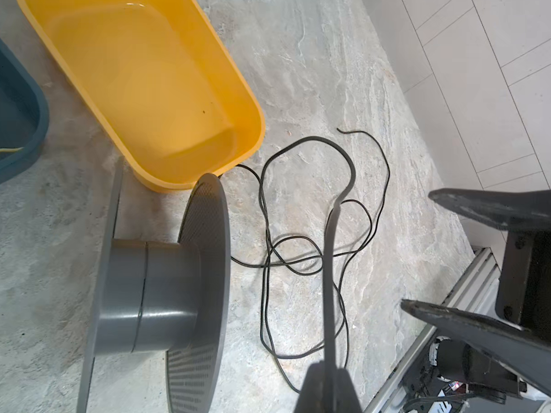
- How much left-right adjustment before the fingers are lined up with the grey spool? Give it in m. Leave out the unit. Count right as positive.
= -0.112
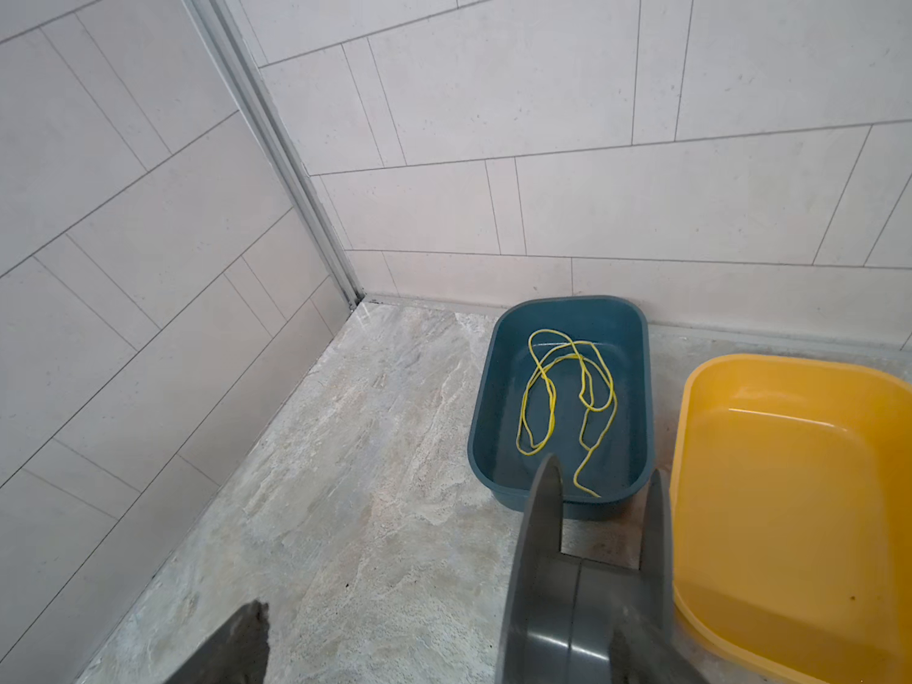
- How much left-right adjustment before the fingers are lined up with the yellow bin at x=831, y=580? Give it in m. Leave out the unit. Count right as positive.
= +0.307
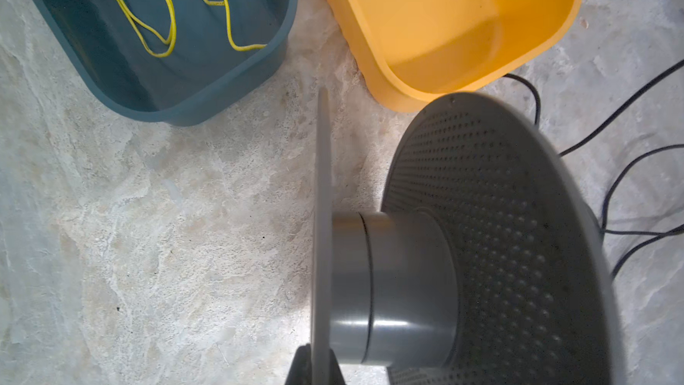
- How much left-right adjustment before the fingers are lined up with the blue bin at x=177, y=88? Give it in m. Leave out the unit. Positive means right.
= -0.118
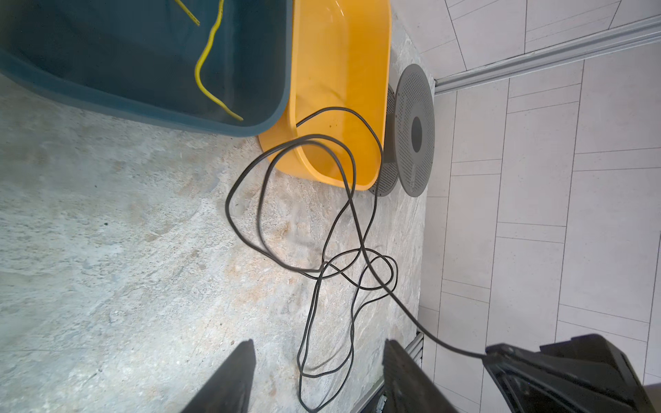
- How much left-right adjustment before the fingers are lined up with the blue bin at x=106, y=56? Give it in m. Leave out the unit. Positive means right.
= -0.132
